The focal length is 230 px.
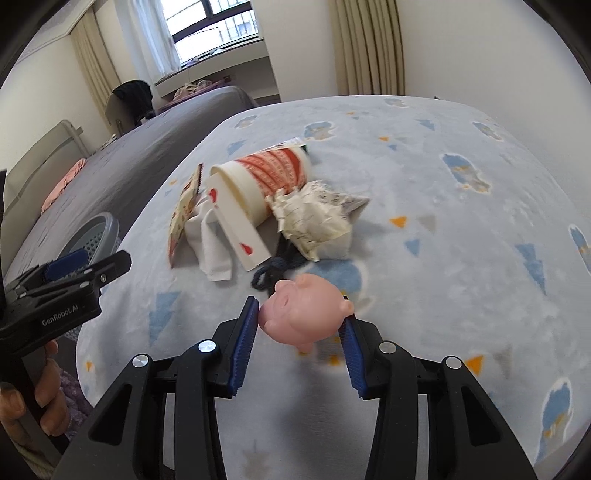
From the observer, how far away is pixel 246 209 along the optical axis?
173 mm

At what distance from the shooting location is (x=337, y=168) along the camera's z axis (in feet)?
0.822

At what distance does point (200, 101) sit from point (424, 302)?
106.0 centimetres

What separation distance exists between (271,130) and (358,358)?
400 millimetres

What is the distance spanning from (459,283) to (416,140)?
23.5 centimetres

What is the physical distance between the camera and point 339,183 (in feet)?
0.763

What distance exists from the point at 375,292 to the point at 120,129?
90.83 inches

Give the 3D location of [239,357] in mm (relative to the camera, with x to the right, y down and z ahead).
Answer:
(-21, 39, 75)

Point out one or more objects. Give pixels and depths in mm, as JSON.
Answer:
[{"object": "cup", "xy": [269, 181], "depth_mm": 178}, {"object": "pink pig toy", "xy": [302, 309], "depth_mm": 96}]

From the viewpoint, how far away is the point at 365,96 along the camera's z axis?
1.441 ft

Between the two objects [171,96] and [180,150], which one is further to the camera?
[171,96]

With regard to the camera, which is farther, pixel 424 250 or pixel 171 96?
pixel 171 96

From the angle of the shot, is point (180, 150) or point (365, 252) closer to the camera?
point (365, 252)

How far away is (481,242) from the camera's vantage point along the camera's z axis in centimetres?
15.1

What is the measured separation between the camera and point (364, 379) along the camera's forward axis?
6.4cm

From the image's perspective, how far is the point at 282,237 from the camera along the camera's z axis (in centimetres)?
18.8

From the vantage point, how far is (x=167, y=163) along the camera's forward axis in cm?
58.6

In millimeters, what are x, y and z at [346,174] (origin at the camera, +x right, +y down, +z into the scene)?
(55, -87, 240)
